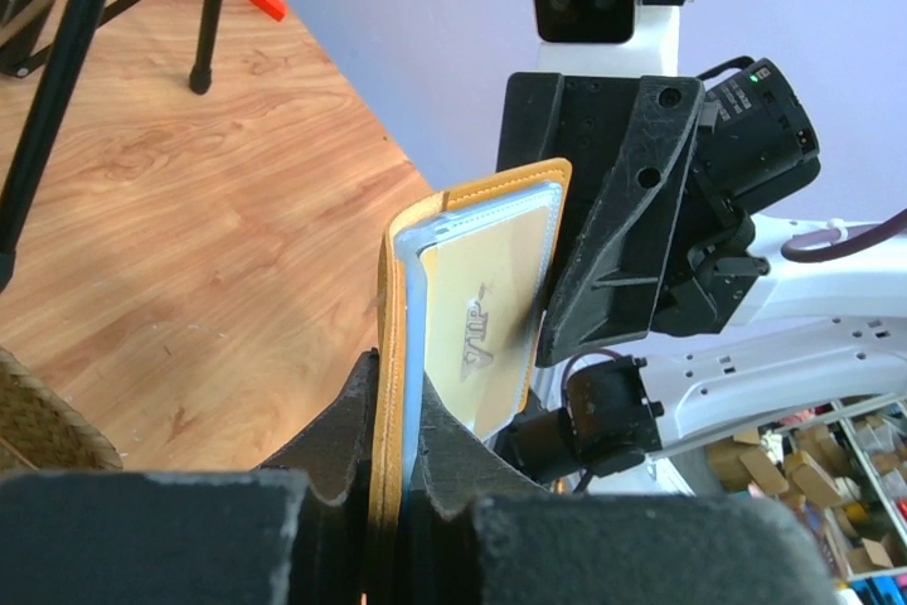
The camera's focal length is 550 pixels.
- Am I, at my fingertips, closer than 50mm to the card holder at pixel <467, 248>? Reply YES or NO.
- YES.
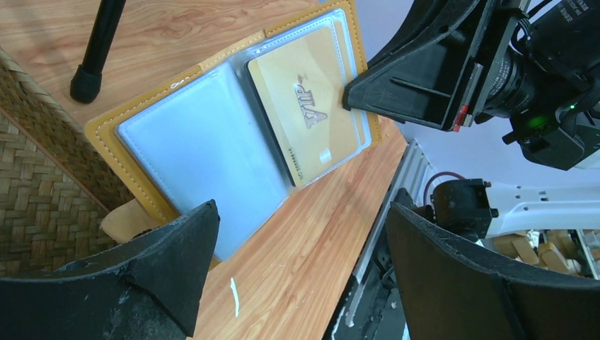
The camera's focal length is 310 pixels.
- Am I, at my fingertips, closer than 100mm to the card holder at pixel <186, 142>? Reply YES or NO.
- YES.
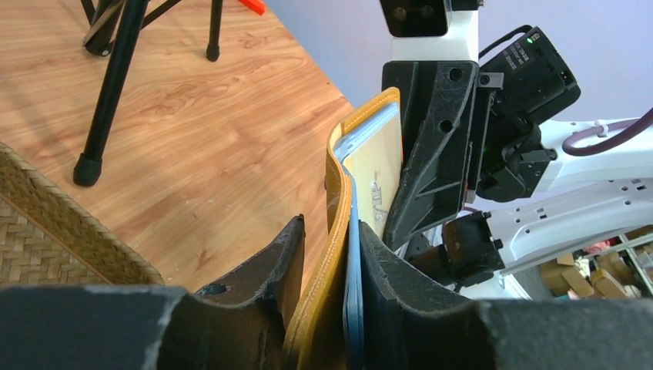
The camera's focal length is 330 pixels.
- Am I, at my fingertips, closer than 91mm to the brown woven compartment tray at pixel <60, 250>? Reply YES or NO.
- NO.
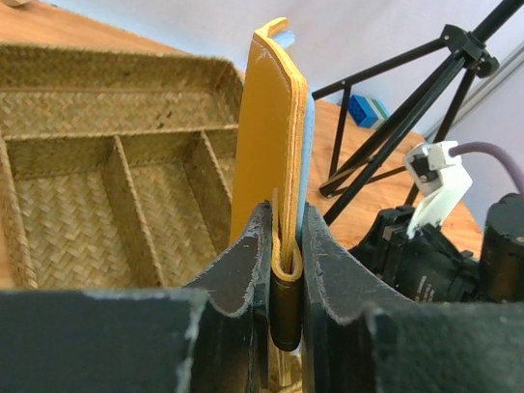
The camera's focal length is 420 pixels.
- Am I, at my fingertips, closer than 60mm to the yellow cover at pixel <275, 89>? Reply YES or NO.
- YES.
